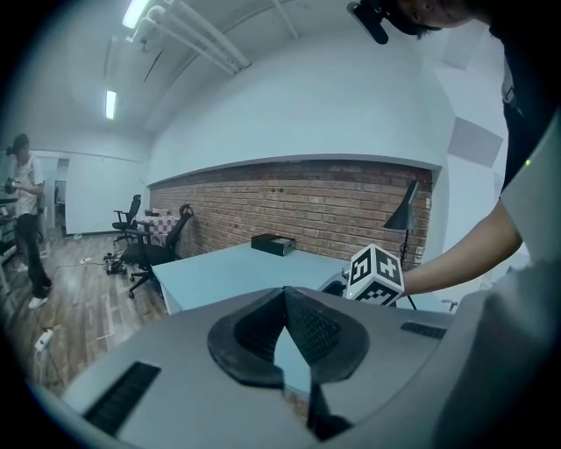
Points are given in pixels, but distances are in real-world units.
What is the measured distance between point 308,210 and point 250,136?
2.634 feet

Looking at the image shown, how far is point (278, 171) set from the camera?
41.38 inches

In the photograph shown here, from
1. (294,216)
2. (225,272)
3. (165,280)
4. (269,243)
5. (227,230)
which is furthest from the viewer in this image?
(227,230)

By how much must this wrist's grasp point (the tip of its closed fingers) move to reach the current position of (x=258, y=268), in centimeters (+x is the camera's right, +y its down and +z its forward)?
(-12.7, 17.5, 52.2)

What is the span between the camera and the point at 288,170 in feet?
3.308

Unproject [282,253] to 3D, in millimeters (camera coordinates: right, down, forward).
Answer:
(3, 190, 818)

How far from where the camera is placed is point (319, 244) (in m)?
0.927

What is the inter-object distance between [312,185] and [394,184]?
0.560 m

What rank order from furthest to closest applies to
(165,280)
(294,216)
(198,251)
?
(198,251) → (294,216) → (165,280)

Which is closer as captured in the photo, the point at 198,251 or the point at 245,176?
the point at 245,176

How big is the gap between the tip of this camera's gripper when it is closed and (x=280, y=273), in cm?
53.5

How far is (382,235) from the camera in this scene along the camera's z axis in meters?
0.736

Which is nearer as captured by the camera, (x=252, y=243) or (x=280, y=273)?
(x=280, y=273)

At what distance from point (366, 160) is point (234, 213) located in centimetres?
120.0

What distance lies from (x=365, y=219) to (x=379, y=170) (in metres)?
0.343

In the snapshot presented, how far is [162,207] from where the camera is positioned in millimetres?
2366

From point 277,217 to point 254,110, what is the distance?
99.9 cm

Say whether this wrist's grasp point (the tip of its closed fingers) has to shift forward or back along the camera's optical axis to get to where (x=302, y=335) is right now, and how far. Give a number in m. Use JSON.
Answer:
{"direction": "back", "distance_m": 0.036}

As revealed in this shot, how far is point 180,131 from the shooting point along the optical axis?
173.2 cm

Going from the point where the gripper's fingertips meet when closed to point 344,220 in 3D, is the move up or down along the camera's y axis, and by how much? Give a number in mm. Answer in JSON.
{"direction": "up", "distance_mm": 68}

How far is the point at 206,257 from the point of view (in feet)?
2.200

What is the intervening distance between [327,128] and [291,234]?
792 millimetres

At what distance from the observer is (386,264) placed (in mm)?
175

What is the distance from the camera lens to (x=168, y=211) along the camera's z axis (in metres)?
2.117

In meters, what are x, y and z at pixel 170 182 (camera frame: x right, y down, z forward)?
(-2.222, -0.796, 2.129)

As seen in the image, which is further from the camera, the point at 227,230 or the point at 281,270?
the point at 227,230

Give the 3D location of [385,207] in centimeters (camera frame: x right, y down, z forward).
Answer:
(65.8, -9.8, 72.4)
